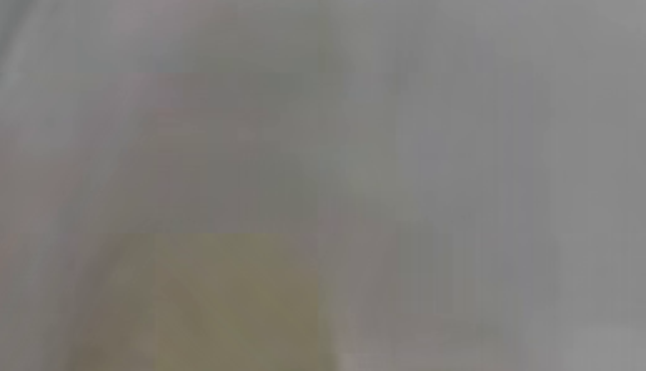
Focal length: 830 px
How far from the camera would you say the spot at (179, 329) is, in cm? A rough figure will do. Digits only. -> 26
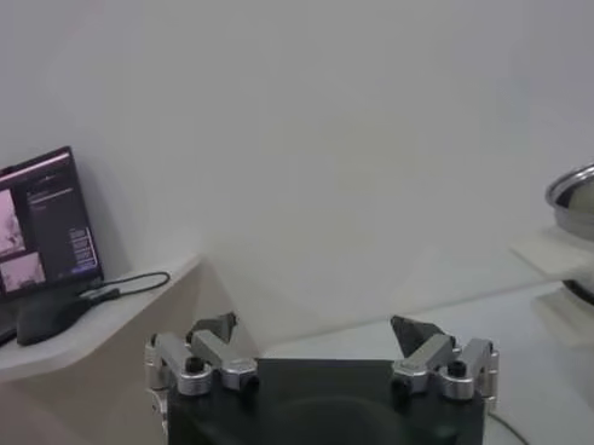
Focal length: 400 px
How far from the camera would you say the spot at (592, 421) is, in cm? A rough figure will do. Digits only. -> 37
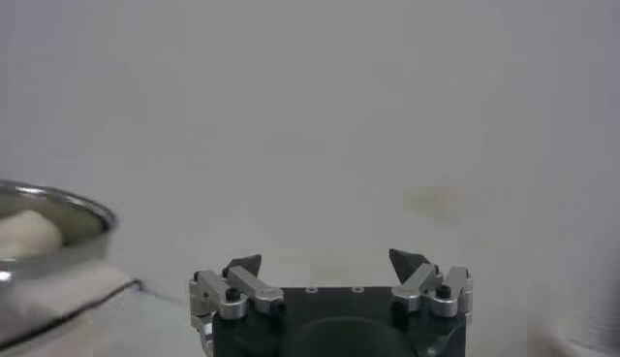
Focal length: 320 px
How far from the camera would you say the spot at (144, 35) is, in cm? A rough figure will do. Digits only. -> 65
